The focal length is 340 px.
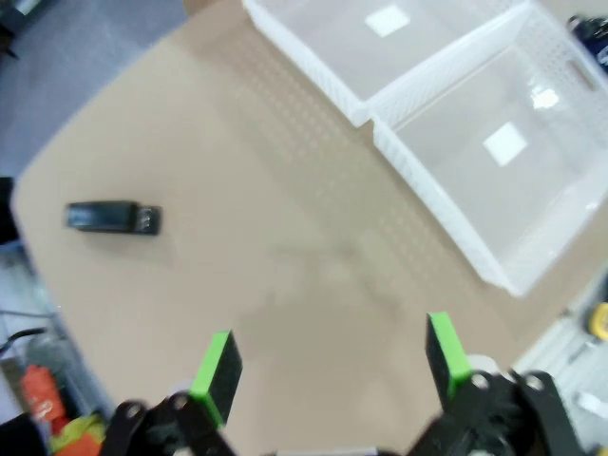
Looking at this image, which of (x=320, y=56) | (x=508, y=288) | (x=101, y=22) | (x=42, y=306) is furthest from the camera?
(x=101, y=22)

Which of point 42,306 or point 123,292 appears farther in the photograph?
point 42,306

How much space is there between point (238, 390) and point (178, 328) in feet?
0.309

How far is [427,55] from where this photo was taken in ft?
1.179

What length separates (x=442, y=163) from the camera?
0.346m

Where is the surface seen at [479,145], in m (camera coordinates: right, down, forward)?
(0.194, -0.098, 0.345)

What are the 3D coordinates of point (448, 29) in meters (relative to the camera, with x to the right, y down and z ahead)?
(0.183, -0.261, 0.362)

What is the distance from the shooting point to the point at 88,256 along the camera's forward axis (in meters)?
0.363

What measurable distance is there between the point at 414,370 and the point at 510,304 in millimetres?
129

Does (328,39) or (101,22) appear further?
(101,22)

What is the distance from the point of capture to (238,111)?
0.367 meters

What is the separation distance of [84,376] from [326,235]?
5.032 feet

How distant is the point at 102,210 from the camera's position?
31.4 cm

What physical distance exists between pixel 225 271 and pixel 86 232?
190 millimetres

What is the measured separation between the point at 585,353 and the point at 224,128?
675 millimetres

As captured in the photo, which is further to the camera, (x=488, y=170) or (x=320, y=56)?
(x=320, y=56)

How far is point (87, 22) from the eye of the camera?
149.4cm

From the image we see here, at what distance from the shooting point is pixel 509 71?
1.151 feet

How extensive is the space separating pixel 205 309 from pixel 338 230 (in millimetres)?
162

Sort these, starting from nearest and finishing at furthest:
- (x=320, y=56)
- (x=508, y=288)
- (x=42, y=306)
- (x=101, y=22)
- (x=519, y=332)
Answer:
(x=508, y=288) → (x=519, y=332) → (x=320, y=56) → (x=42, y=306) → (x=101, y=22)

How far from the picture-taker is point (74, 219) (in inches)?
12.77

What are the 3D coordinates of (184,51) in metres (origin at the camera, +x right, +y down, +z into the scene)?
(-0.154, -0.232, 0.380)

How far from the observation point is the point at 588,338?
44.2 cm
